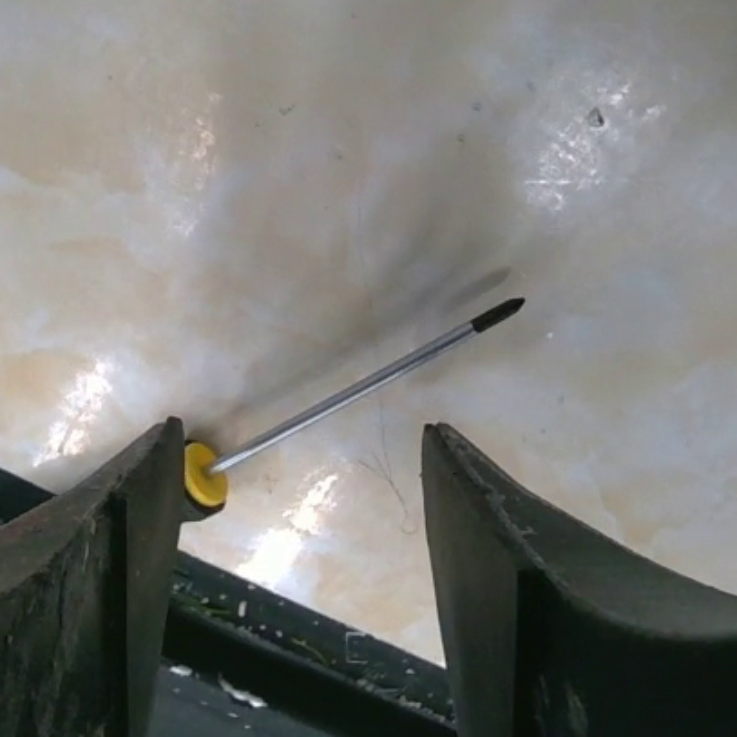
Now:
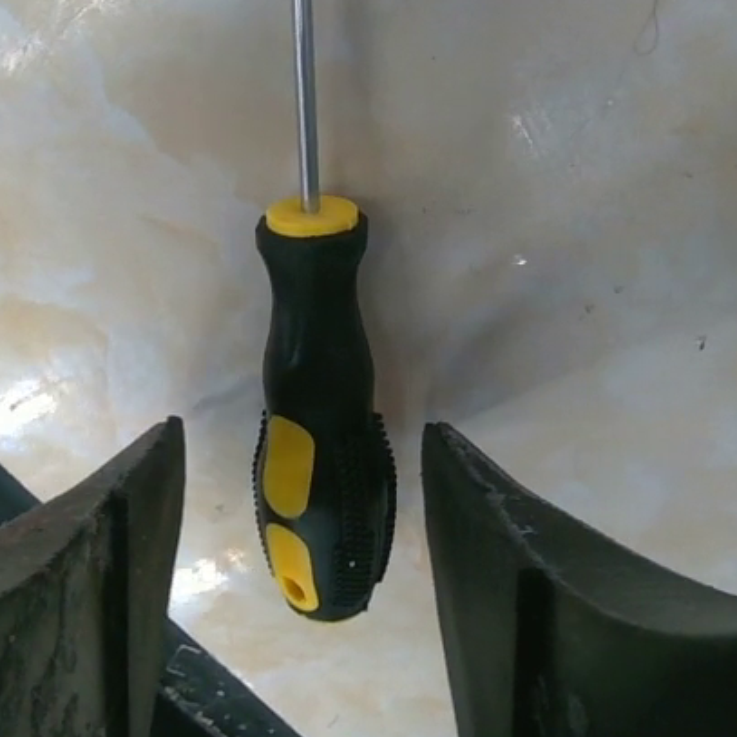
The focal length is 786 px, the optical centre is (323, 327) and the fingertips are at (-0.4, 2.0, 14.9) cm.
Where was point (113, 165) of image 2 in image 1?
[12, 213]
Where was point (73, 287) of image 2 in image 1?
[41, 328]
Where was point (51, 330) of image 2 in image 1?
[50, 373]
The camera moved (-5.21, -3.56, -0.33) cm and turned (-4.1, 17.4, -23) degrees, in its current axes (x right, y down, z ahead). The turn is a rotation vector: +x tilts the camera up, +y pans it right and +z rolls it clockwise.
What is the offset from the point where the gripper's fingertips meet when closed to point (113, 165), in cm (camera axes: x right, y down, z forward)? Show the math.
Match in image 1: (12, 213)
Lens distortion: small
Corrected for the turn = (12, 213) rotated by (4.1, -17.4, 23) degrees = (-213, -60)
Parallax in x = -213 - 113 = -326 px
Pixels from centre = -213 - 323 = -536 px
Depth = (focal length · move right - pixels from centre · move ahead) / parallax = (786 · (-5.21) - (-536) · (-0.33)) / (-326) = (-4095.06 - 176.88) / (-326) = -4271.94 / (-326) = 13.1 cm
Right of the camera = (x - centre x) · depth / focal length = (113 - 323) · 13.1 / 786 = -3.5 cm
Down from the camera = (y - centre y) · depth / focal length = (165 - 327) · 13.1 / 786 = -2.7 cm
From the fingertips = (right, down, depth) - fingertips = (-3.5, -2.7, 13.1) - (-0.4, 2.0, 14.9) = (-3.1, -4.7, -1.8) cm
Between the fingers? no
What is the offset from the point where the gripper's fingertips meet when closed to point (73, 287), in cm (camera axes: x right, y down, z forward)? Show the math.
Match in image 1: (41, 328)
Lens distortion: small
Corrected for the turn = (41, 328) rotated by (4.1, -17.4, 23) degrees = (-229, 84)
Parallax in x = -229 - 73 = -302 px
Pixels from centre = -229 - 323 = -552 px
Depth = (focal length · move right - pixels from centre · move ahead) / parallax = (786 · (-5.21) - (-552) · (-0.33)) / (-302) = (-4095.06 - 182.16) / (-302) = -4277.22 / (-302) = 14.2 cm
Right of the camera = (x - centre x) · depth / focal length = (73 - 323) · 14.2 / 786 = -4.5 cm
Down from the camera = (y - centre y) · depth / focal length = (287 - 327) · 14.2 / 786 = -0.7 cm
From the fingertips = (right, down, depth) - fingertips = (-4.5, -0.7, 14.2) - (-0.4, 2.0, 14.9) = (-4.1, -2.7, -0.7) cm
Between the fingers? no
